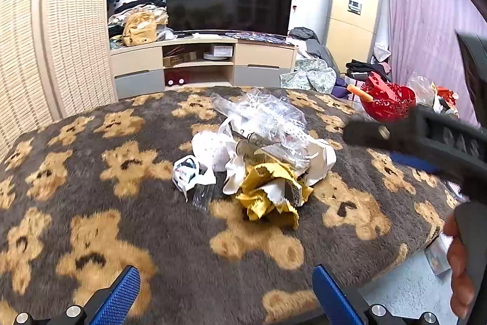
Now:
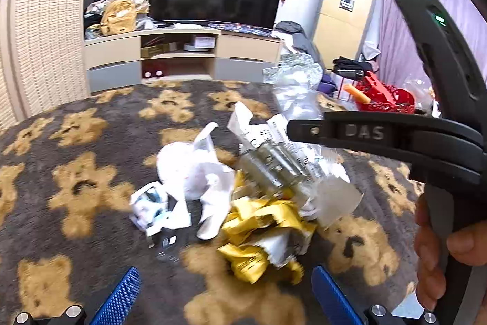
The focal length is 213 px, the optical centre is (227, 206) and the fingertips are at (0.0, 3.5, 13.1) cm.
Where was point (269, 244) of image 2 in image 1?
[269, 188]
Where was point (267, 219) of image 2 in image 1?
[263, 169]
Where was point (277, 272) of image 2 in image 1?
[280, 217]
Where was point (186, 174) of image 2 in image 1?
[212, 154]
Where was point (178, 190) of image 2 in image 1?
[207, 162]
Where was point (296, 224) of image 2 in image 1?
[289, 177]
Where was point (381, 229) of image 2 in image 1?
[373, 199]
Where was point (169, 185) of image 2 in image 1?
[200, 159]
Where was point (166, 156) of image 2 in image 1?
[197, 139]
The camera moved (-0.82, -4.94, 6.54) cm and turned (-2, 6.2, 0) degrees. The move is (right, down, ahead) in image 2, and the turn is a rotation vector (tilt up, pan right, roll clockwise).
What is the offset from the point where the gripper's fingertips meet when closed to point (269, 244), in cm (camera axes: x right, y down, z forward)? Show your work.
In image 1: (269, 188)
Lens distortion: small
Corrected for the turn = (269, 188) rotated by (2, -6.2, 0) degrees = (246, 181)
Shift in y = 181 - 244 = -63 px
Pixels from centre = 181 - 206 = -25 px
Depth = (focal length * move down - pixels from centre * move ahead) / shift = (213 * (-4.94) - (-25) * 6.54) / (-63) = (-1052.22 - (-163.5)) / (-63) = -888.72 / (-63) = 14.1 cm
Right of the camera = (x - centre x) * depth / focal length = (269 - 227) * 14.1 / 213 = 2.8 cm
Down from the camera = (y - centre y) * depth / focal length = (244 - 206) * 14.1 / 213 = 2.5 cm
Offset = (right, down, depth) - fingertips = (2.8, 2.5, 14.1) - (0.0, 3.5, 13.1) = (2.8, -1.0, 1.0) cm
Between the fingers? maybe
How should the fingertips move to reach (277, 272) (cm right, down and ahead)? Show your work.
In image 1: (280, 217)
Lens distortion: small
Corrected for the turn = (280, 217) rotated by (2, -6.2, 0) degrees = (256, 209)
Shift in y = 209 - 272 = -63 px
Pixels from centre = 209 - 206 = 3 px
Depth = (focal length * move down - pixels from centre * move ahead) / shift = (213 * (-4.94) - 3 * 6.54) / (-63) = (-1052.22 - 19.62) / (-63) = -1071.84 / (-63) = 17.0 cm
Right of the camera: about 4.2 cm
Down from the camera: about 5.5 cm
Offset = (right, down, depth) - fingertips = (4.2, 5.5, 17.0) - (0.0, 3.5, 13.1) = (4.2, 2.0, 3.9) cm
Between the fingers? no
